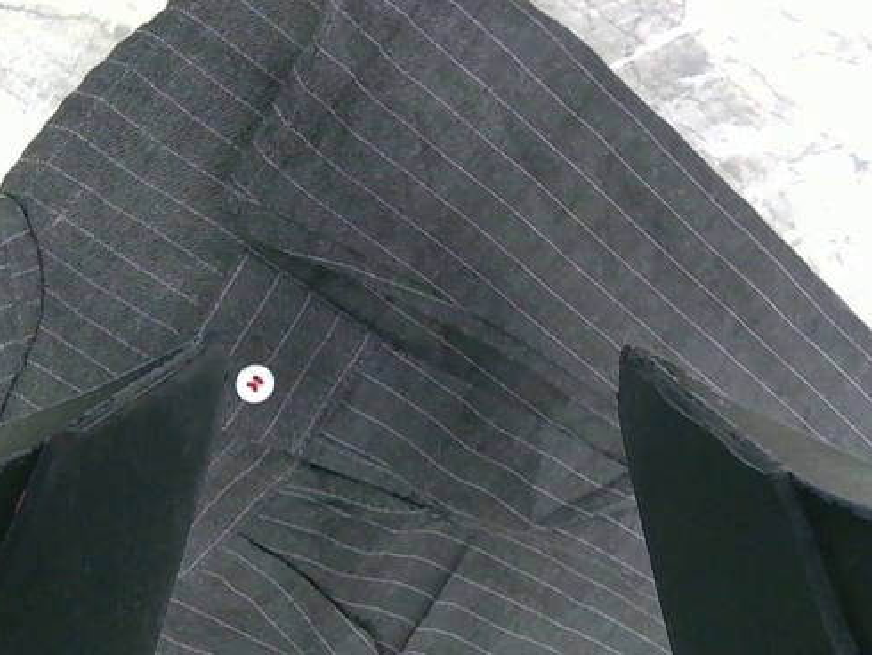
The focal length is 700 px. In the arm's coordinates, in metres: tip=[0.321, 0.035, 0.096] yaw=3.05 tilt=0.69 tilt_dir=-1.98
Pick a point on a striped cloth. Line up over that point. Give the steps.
Striped cloth: pixel (356, 168)
Going straight down, the gripper lands at: (370, 275)
Gap right in the image ≈ -0.003 m
Gap up in the image ≈ 0.034 m
Image right, in the arm's axes = (cos(yaw), sin(yaw)) = (cos(3.05), sin(3.05)) = (-0.996, 0.091)
Image up, in the arm's axes = (-sin(yaw), cos(yaw)) = (-0.091, -0.996)
Move = gap right · image right + gap up · image up = -0.003 · (-0.996, 0.091) + 0.034 · (-0.091, -0.996) = (0.000, -0.034) m
Goal = tip + move = (0.321, 0.035) + (0.000, -0.034) = (0.321, 0.001) m
Distance to move = √(0.000² + (-0.034)²) = 0.034 m
Lined up before moving (within 0.02 m)? 0.034 ≥ 0.02, so no
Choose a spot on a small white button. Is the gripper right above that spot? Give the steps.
Small white button: pixel (255, 381)
Going straight down, the gripper lands at: (370, 275)
Gap right in the image ≈ -0.036 m
Gap up in the image ≈ -0.029 m
Image right, in the arm's axes = (cos(yaw), sin(yaw)) = (cos(3.05), sin(3.05)) = (-0.996, 0.091)
Image up, in the arm's axes = (-sin(yaw), cos(yaw)) = (-0.091, -0.996)
Move = gap right · image right + gap up · image up = -0.036 · (-0.996, 0.091) + (-0.029) · (-0.091, -0.996) = (0.038, 0.026) m
Goal = tip + move = (0.321, 0.035) + (0.038, 0.026) = (0.359, 0.061) m
Distance to move = √(0.038² + 0.026²) = 0.046 m
Lined up (within 0.02 m)? 0.046 ≥ 0.02, so no
